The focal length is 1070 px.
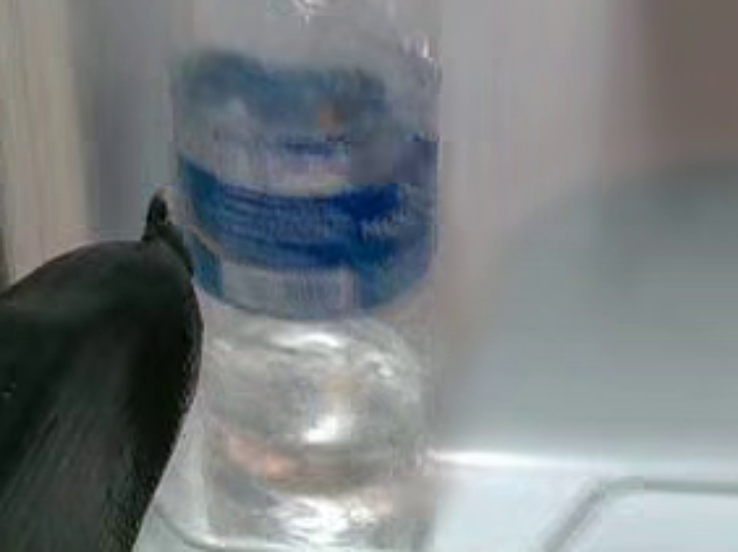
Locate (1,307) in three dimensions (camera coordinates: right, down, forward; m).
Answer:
(-0.027, 0.002, 0.080)

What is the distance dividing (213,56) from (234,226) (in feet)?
0.122

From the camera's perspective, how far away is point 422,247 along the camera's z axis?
247 mm

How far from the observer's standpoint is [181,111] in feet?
0.783

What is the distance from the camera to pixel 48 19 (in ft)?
0.817

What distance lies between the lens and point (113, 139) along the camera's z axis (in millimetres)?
268

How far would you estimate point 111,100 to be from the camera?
0.261 m

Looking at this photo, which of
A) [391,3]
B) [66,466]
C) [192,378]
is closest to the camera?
[66,466]

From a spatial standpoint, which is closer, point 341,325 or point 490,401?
point 341,325

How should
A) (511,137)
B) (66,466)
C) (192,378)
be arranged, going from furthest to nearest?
(511,137) → (192,378) → (66,466)

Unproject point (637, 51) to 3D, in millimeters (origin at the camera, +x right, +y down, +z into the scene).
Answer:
(68, -57, 263)

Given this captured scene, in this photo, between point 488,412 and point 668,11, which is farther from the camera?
point 488,412

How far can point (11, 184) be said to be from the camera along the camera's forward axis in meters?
0.279

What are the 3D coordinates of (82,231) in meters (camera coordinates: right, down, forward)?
(-0.073, -0.012, 0.281)

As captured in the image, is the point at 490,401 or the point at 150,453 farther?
the point at 490,401

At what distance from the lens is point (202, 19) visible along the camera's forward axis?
22.8 cm

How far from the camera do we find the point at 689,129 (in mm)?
272

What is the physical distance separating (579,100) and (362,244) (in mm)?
78

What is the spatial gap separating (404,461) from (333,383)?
37 mm

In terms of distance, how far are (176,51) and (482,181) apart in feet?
0.309

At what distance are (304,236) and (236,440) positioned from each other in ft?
0.234

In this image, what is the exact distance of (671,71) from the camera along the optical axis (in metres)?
0.264

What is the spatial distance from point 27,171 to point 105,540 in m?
0.208
